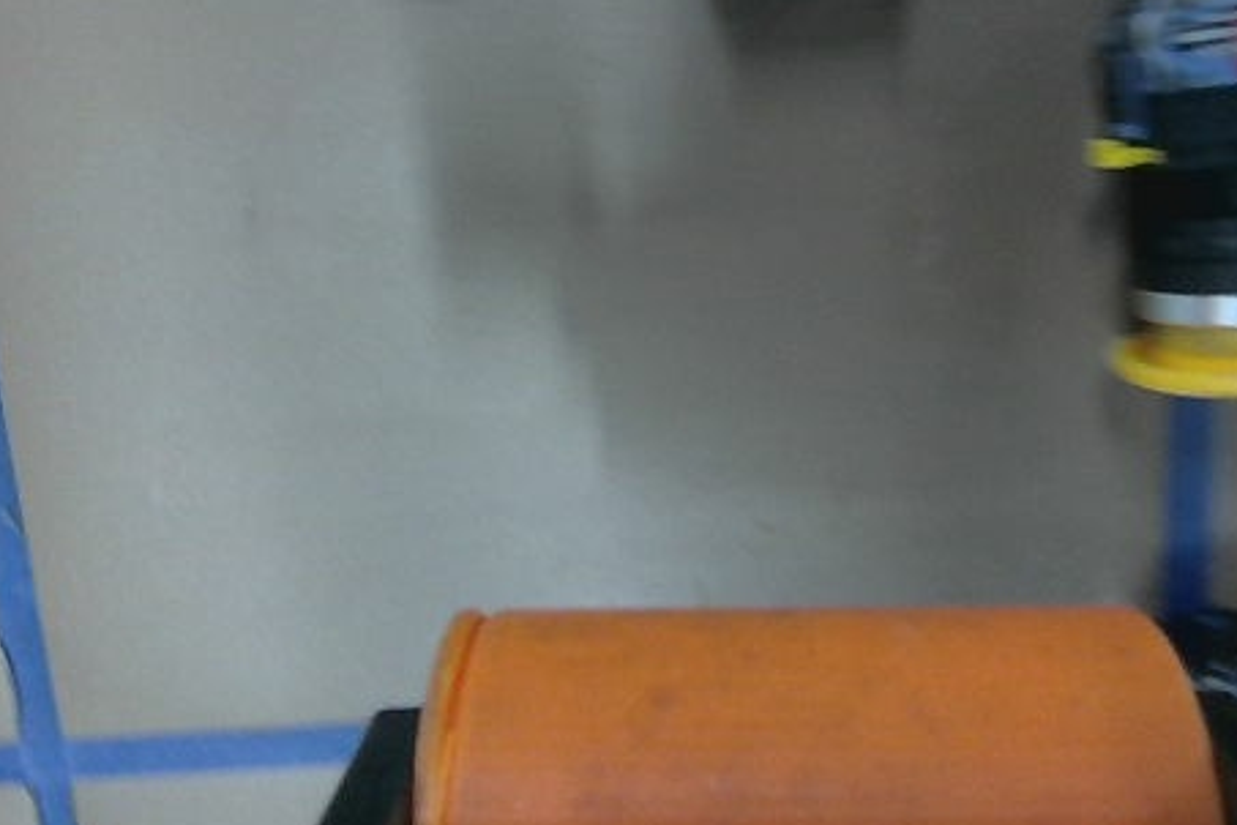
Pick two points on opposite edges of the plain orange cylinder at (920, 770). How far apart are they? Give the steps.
True size: about 7.8 cm
Edges: (419, 770), (1213, 770)
Size in pixels = 1213 - 419 = 794 px
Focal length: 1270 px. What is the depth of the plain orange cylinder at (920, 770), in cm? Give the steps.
Depth = focal length * true size / size in pixels = 1270 * 7.8 / 794 = 12.5 cm
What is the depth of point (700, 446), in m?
0.25
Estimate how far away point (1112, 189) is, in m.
0.24
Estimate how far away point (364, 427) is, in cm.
24.9
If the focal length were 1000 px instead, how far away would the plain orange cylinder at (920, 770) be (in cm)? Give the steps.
Depth = focal length * true size / size in pixels = 1000 * 7.8 / 794 = 9.8 cm
